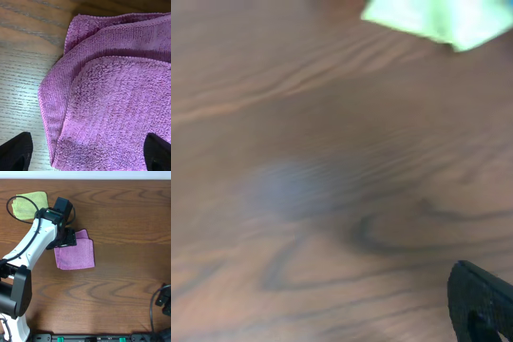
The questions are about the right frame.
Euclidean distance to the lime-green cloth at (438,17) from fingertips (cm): 43.6
